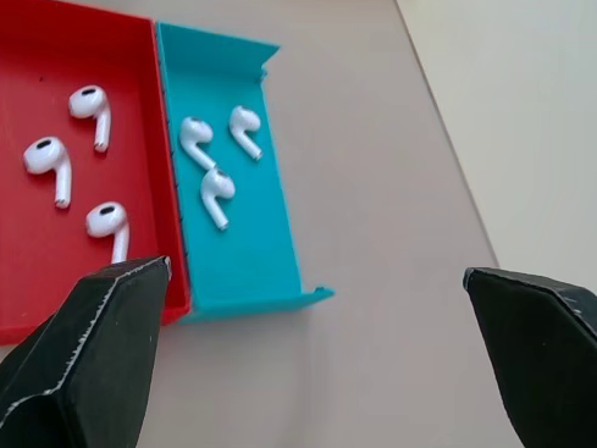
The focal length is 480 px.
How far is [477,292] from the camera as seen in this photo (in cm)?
10.0

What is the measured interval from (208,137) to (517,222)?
266 millimetres

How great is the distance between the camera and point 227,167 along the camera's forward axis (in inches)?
10.66

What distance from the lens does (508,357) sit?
0.088m

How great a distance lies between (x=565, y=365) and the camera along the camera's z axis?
0.233ft

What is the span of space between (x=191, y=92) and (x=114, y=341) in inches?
9.05

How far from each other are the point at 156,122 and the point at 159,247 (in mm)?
61

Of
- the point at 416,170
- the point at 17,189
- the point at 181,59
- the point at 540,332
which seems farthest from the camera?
the point at 416,170

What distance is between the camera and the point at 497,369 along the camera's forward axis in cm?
9.3

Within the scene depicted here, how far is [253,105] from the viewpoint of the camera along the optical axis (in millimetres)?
298

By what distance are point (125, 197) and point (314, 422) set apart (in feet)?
0.487

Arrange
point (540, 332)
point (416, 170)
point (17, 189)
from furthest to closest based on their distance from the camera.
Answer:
point (416, 170), point (17, 189), point (540, 332)

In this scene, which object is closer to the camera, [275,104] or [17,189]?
[17,189]

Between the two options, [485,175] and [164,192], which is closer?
[164,192]

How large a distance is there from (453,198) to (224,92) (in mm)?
188

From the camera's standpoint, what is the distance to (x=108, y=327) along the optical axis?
0.067 m

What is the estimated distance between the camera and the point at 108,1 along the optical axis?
0.273m

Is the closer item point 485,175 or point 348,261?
point 348,261

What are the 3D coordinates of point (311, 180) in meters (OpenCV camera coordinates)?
(0.008, -0.027, 0.302)

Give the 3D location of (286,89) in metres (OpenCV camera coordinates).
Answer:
(-0.008, -0.087, 0.319)

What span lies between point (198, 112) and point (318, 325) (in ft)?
0.450

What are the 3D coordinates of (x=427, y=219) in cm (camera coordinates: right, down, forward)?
(9.1, -0.3, 34.4)

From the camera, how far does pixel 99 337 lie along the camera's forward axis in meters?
0.065
